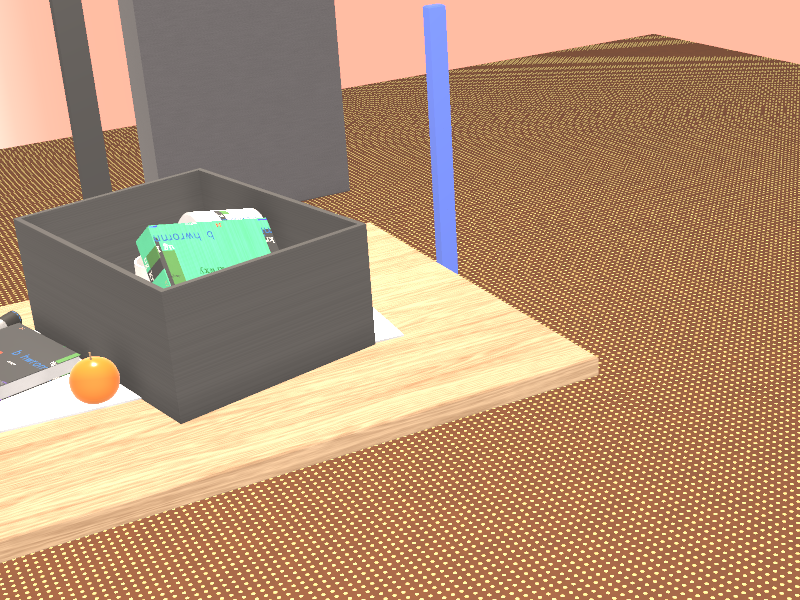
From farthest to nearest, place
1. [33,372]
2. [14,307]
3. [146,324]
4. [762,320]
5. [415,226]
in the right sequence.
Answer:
[415,226] → [762,320] → [14,307] → [33,372] → [146,324]

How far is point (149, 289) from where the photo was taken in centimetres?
138.7

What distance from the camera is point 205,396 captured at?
1.44 m

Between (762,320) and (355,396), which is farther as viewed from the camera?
(762,320)

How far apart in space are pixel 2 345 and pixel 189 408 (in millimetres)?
350

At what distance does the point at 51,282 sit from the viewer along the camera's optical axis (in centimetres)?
161.4

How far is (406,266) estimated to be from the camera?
1.86m

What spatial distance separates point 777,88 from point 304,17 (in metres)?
2.69

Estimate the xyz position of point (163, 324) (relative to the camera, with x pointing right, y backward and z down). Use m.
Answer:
(-0.272, -1.387, 0.028)

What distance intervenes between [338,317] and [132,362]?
0.868ft

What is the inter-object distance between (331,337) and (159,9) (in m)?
3.06

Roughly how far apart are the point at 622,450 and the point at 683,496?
9.29 inches

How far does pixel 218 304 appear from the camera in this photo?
4.666ft

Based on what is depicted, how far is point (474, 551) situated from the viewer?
253.4 centimetres

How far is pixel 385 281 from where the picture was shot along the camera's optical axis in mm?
1811

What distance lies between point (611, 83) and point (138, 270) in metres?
5.05

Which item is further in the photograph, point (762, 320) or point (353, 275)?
point (762, 320)

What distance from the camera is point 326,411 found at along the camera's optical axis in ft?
4.72

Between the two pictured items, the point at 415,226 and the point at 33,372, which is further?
the point at 415,226

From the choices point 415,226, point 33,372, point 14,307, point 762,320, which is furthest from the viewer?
point 415,226

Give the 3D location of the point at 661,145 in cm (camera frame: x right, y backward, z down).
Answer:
(113.5, -523.4, -67.1)

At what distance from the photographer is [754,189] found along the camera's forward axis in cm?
460.7

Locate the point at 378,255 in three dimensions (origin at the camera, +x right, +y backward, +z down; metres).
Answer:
(-0.034, -1.915, -0.071)
